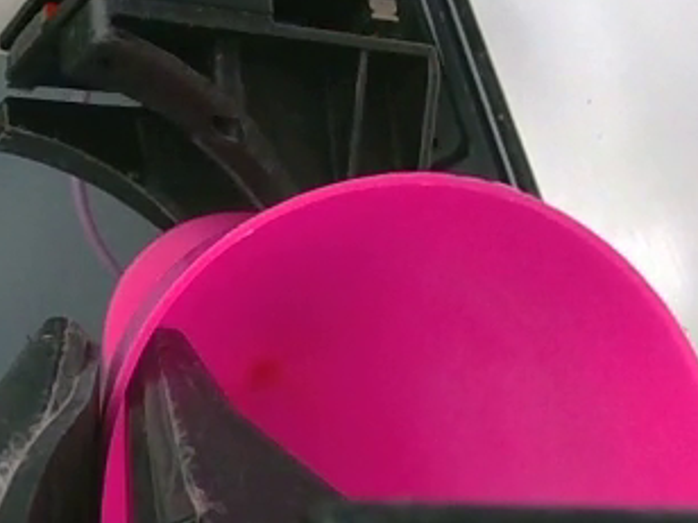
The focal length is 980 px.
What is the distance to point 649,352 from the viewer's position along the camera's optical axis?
6.08 inches

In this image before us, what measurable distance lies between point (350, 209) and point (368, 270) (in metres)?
0.015

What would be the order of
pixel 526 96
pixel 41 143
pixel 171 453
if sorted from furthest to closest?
pixel 526 96, pixel 41 143, pixel 171 453

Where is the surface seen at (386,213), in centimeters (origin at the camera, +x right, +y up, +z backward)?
(0.5, 0.7, -14.9)

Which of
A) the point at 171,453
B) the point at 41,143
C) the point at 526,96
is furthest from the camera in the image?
the point at 526,96

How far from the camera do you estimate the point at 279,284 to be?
0.153 metres

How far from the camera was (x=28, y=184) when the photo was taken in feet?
2.380

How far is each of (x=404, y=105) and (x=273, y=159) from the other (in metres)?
0.046

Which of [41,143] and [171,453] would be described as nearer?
[171,453]

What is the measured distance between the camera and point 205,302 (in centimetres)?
14.4

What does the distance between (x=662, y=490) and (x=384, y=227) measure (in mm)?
55

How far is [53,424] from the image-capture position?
9.6cm

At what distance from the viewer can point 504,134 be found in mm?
521

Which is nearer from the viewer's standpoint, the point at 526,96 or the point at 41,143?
the point at 41,143

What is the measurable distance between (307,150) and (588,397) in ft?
0.396

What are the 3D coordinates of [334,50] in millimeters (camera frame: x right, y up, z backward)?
(-4, 54, -255)

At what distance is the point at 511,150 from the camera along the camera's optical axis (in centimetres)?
51.8

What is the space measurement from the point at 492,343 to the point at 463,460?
21mm

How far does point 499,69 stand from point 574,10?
0.147ft

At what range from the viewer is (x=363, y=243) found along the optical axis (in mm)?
153

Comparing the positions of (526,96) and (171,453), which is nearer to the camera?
(171,453)

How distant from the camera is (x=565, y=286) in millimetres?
156

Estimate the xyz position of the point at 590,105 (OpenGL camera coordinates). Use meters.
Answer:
(0.111, 0.075, -0.498)
